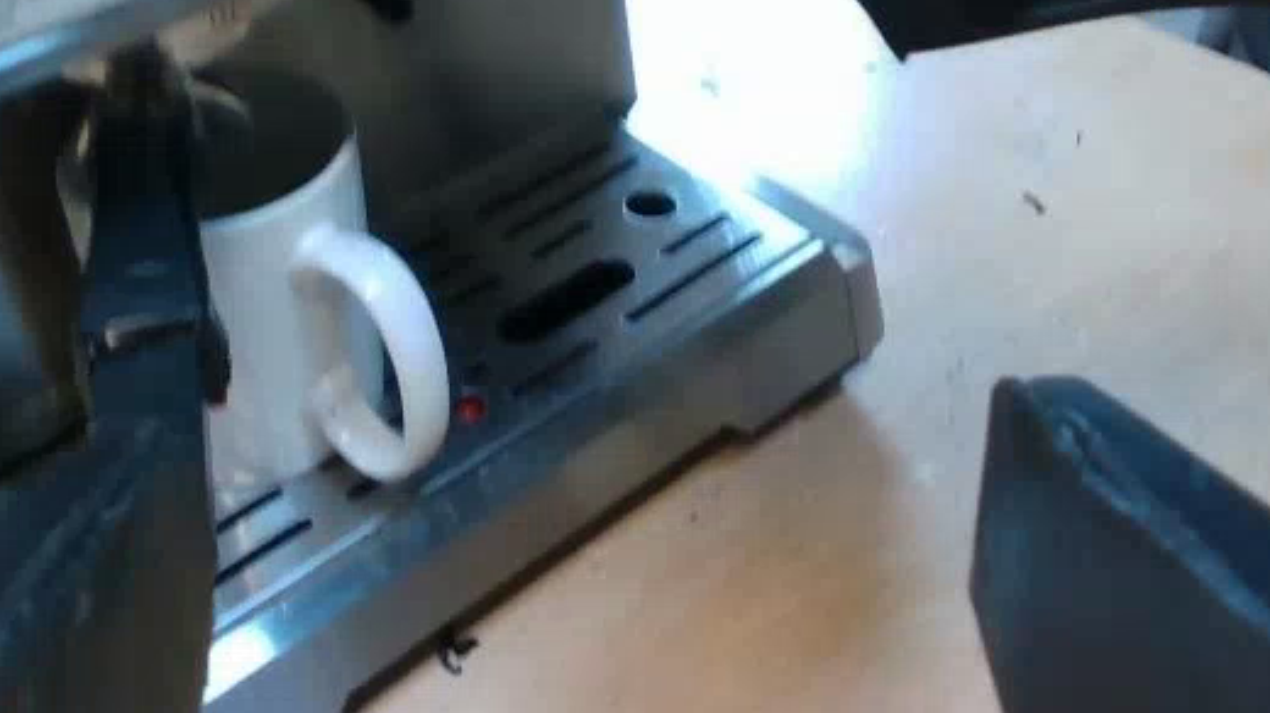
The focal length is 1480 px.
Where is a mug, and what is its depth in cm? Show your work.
Position in the image: (311, 296)
Edge pixels: (310, 82), (331, 455)
Span in the image = sqrt((331 - 310)^2 + (455 - 82)^2) = 374 px
True span ≈ 11.0 cm
Depth = focal length * true span / span in the image = 1480 * 11.0 / 374 = 43.5 cm
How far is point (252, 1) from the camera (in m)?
0.332
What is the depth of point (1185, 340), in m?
0.552
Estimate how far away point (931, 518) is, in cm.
48.6
